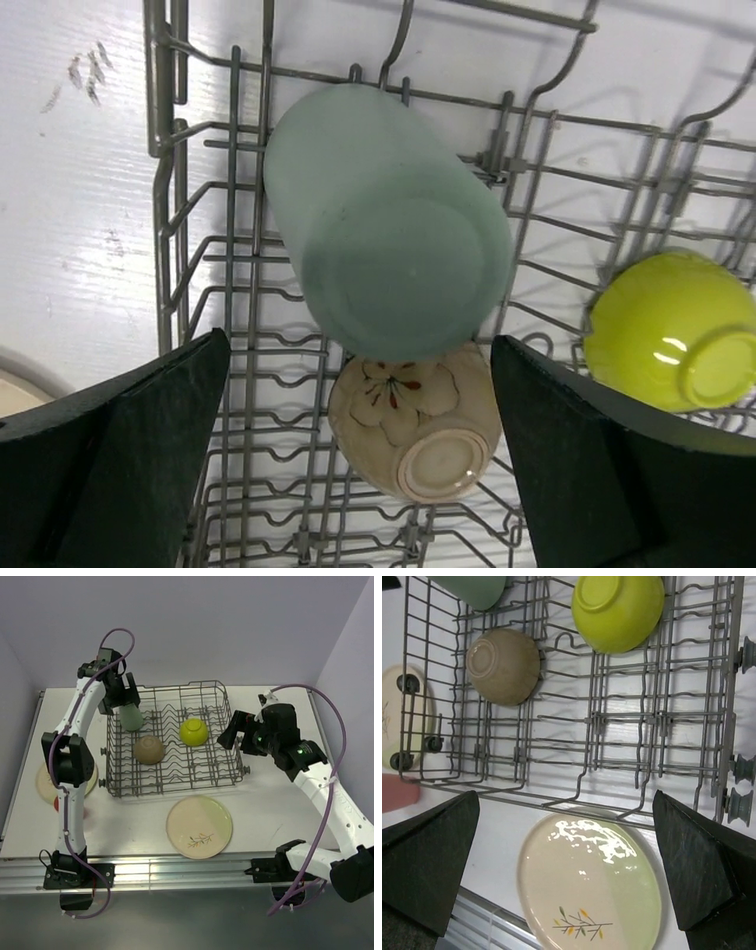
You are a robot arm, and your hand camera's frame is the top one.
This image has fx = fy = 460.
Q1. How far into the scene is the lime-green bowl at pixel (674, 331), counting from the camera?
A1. 27.0 cm

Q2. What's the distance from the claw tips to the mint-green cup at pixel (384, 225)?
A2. 4.6 cm

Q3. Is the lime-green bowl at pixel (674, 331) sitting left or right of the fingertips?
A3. right

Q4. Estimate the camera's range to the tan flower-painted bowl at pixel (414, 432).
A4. 24.5 cm

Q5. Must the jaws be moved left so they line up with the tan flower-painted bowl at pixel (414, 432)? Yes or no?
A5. no

